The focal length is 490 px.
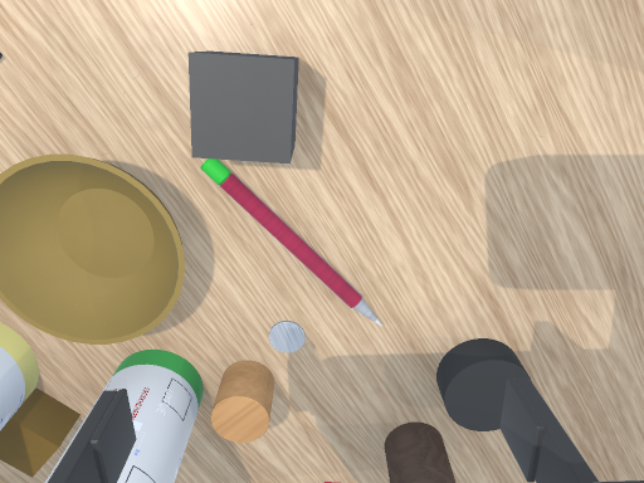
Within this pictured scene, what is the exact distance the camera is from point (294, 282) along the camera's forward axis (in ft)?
0.901

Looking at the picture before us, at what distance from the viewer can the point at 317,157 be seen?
0.248 metres

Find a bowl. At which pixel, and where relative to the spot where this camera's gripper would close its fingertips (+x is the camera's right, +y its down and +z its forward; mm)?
(86, 249), offset (-126, -42, 128)

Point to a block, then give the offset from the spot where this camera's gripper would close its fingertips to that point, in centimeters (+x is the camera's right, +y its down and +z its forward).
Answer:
(35, 432), offset (-16.4, 6.4, 14.6)

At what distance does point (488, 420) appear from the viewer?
0.934 feet

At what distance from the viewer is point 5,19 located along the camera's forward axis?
22.4 centimetres

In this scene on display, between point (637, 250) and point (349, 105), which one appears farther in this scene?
point (637, 250)

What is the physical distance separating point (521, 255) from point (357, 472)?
181 mm

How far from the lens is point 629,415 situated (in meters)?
0.311

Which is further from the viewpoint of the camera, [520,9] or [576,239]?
[576,239]

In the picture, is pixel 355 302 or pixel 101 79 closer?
pixel 101 79

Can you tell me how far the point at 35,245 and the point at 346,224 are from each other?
16.3 centimetres

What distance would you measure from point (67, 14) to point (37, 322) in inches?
5.89

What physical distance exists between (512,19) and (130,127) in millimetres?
190

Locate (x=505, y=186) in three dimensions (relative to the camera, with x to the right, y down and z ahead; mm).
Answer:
(96, -29, 254)

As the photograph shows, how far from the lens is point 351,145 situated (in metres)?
0.246

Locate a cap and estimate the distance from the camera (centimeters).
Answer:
(477, 381), 27.4 centimeters

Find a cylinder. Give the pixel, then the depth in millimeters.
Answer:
(243, 401), 264 millimeters

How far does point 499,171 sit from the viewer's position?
0.251m

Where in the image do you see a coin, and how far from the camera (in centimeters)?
(287, 336), 28.6 centimeters

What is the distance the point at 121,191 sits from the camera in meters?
0.249

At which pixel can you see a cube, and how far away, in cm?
(243, 106), 19.8 cm

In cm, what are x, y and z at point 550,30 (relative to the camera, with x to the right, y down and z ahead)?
(10.6, -9.8, 22.6)
